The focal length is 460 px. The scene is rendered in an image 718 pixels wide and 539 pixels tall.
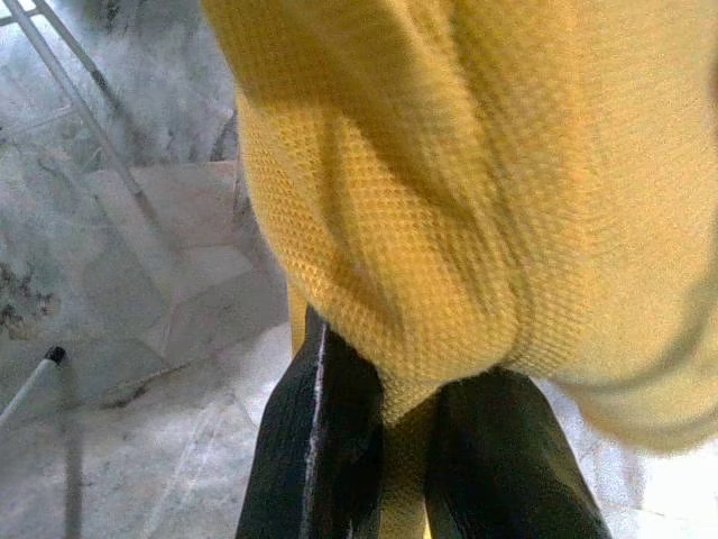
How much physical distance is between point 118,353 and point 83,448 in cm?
16.6

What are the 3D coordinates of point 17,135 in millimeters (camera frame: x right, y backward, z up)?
(-790, -1030, 306)

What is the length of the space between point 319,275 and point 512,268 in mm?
25

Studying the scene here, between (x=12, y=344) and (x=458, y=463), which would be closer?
(x=458, y=463)

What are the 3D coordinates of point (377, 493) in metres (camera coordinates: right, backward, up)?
(0.002, -0.064, -0.032)

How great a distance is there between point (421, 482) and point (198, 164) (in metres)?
1.015

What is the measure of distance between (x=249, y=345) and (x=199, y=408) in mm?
136

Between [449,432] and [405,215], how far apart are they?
0.030 metres

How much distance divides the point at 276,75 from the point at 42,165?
1.183 m

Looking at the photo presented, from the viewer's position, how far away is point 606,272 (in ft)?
0.199

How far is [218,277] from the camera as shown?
0.879 m

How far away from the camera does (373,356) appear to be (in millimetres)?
61

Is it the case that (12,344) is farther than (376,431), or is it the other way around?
(12,344)

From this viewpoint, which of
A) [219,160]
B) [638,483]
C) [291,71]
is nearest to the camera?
[291,71]

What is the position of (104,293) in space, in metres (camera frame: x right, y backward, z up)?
(-0.500, -0.875, -0.048)

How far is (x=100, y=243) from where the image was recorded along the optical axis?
915mm

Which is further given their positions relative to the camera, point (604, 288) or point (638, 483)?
point (638, 483)

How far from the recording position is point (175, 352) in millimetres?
829

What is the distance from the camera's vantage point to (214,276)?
87.9 centimetres

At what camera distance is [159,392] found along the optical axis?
0.804 metres

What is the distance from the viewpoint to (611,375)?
0.079m

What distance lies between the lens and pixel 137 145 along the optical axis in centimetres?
101.0

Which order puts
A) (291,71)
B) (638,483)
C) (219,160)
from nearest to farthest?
1. (291,71)
2. (638,483)
3. (219,160)
